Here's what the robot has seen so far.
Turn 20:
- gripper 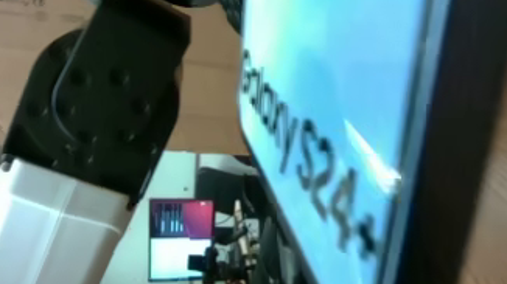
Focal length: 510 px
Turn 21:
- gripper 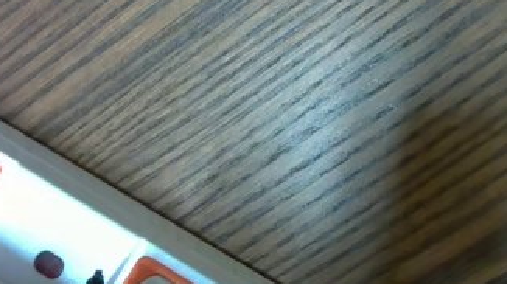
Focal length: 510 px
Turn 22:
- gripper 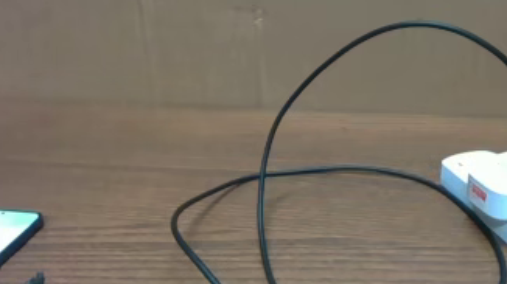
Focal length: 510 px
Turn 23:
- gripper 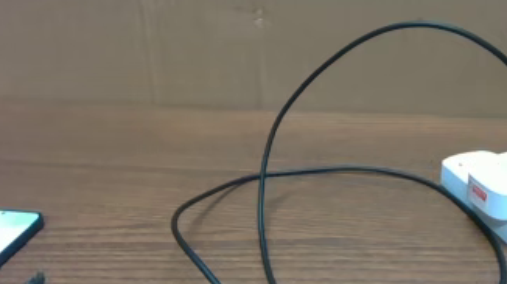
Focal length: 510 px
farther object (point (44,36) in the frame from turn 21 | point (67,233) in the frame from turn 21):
point (44,36) in the frame from turn 21
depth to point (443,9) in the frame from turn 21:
0.1 metres
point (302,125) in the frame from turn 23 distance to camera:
0.6 metres
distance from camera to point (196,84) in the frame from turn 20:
0.9 metres
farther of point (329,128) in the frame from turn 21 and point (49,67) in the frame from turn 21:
point (49,67) in the frame from turn 21
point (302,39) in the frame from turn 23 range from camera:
0.6 metres
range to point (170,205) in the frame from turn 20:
5.1 metres
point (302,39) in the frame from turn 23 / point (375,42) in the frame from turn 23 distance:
0.1 metres
